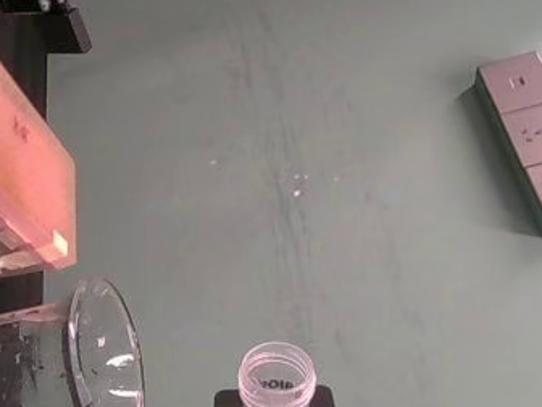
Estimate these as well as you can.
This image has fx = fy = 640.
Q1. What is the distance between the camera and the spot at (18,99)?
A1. Around 364 mm.

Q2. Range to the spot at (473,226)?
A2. Around 821 mm.

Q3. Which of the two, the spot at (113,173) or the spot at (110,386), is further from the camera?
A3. The spot at (113,173).

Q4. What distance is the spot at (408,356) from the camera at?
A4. Around 759 mm.

